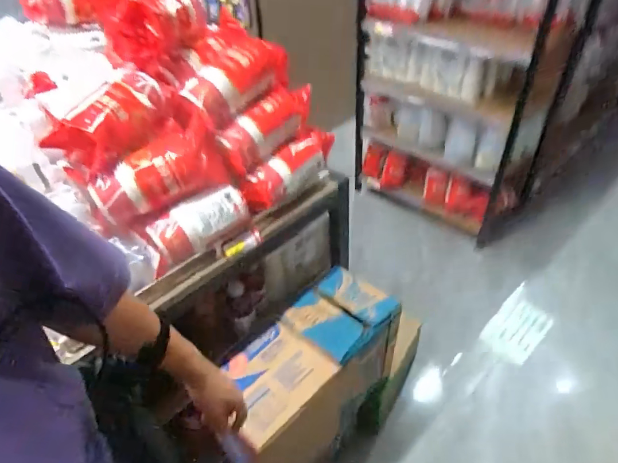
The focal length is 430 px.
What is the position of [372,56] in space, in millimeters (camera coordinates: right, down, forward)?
(299, -826, 2166)

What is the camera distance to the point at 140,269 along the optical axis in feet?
2.645

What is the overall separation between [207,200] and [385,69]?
5.230 ft

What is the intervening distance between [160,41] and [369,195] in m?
1.710

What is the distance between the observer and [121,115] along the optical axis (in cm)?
84.6

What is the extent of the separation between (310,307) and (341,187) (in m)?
0.322

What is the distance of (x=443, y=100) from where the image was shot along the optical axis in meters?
2.007

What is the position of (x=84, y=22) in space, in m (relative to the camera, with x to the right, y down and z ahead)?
(-0.599, -0.548, 1.185)

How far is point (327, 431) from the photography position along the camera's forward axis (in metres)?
1.116

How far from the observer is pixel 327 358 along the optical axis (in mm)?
992

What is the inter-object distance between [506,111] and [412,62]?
1.513 ft

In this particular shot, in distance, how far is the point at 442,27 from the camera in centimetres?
180.2

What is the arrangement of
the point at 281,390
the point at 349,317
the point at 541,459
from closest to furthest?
1. the point at 281,390
2. the point at 349,317
3. the point at 541,459

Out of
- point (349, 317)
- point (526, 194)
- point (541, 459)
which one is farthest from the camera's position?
point (526, 194)

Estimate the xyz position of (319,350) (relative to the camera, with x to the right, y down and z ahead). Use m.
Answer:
(0.024, 0.290, 1.010)

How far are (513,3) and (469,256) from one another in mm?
1135

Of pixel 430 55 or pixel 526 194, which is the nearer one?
pixel 430 55

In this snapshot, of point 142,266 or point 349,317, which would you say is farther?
point 349,317

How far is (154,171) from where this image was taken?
84.3 cm

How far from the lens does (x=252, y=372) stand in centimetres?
99.7

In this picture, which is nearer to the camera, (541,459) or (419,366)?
(541,459)

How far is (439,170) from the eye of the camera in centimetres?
217.8

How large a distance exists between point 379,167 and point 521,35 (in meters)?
0.869
